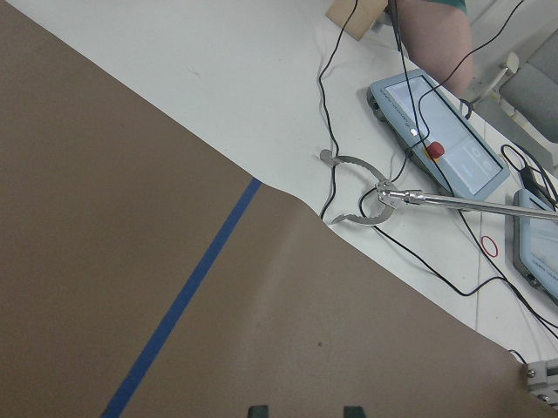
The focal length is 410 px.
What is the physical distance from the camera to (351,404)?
336mm

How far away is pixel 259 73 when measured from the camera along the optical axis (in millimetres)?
664

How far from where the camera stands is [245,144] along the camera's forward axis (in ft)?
1.878

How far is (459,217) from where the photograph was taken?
0.736 metres

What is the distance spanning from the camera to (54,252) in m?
0.285

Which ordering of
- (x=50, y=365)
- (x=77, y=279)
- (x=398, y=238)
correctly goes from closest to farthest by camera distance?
1. (x=50, y=365)
2. (x=77, y=279)
3. (x=398, y=238)

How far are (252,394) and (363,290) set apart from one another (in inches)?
6.08

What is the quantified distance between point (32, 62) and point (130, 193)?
0.149 metres

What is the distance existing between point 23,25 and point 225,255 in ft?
0.914

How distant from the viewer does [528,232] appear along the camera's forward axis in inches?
30.23

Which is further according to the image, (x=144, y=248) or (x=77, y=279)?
(x=144, y=248)

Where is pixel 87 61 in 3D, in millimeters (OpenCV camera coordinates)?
(-180, -141, 379)

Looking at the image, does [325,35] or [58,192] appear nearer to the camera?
[58,192]

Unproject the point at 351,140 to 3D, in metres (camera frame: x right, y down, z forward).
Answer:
(0.124, -0.121, 0.695)

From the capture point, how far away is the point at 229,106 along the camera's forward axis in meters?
0.595

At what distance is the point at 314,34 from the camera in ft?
2.651

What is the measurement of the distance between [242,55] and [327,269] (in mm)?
432

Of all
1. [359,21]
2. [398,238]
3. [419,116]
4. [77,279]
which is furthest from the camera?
[359,21]

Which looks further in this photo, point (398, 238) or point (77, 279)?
point (398, 238)

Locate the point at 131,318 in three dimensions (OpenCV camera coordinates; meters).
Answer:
(-0.105, 0.076, 0.287)

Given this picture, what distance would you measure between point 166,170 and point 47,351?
0.171 m

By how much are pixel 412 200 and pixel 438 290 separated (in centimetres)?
14.4

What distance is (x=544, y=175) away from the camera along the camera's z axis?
0.980 m
